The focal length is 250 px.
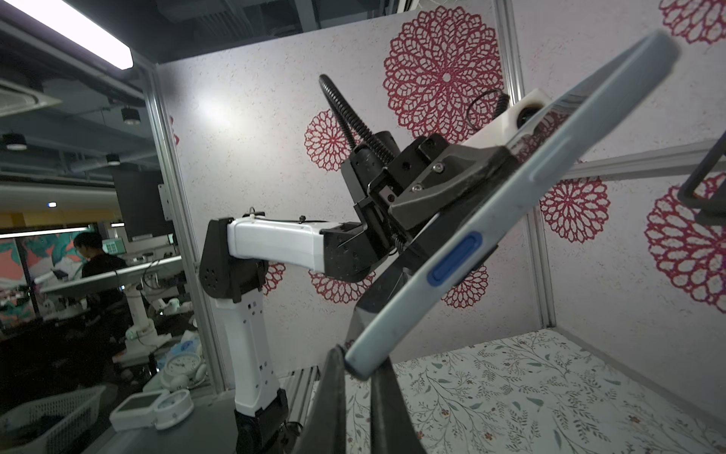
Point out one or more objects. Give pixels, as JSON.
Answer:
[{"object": "pale blue-grey phone case", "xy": [511, 204]}]

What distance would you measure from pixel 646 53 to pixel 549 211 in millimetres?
798

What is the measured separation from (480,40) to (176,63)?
0.908 metres

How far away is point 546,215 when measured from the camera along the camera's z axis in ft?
2.441

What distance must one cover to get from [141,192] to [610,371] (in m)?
1.334

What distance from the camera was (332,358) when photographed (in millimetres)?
87

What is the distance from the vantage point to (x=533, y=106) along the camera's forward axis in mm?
188

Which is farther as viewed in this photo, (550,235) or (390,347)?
(550,235)

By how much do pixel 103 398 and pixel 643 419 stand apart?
65.58 inches

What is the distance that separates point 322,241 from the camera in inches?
12.19

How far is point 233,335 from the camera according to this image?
1.430 feet

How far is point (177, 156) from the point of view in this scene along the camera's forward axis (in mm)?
755

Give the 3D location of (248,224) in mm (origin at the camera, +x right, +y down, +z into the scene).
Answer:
(-168, 6, 378)

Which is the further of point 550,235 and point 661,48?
point 550,235

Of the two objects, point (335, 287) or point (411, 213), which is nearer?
point (411, 213)

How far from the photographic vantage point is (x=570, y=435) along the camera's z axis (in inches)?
17.36

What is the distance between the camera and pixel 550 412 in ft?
1.598

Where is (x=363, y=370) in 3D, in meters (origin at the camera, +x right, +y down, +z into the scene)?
(0.001, 0.046, 0.083)
